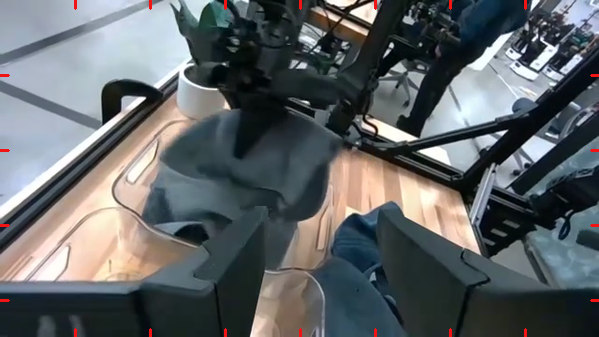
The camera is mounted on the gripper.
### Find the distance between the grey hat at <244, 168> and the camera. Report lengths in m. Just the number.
0.37

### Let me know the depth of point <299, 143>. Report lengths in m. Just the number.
0.37

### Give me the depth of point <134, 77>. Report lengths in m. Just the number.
2.14

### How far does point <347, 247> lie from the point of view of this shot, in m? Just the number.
0.49

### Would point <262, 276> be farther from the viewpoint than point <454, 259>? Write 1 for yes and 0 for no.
1

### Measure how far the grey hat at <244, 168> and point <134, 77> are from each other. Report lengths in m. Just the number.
2.20

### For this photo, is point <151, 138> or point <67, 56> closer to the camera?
point <151, 138>

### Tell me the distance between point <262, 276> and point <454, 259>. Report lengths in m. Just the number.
0.06

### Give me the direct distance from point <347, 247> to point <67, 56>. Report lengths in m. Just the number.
2.47

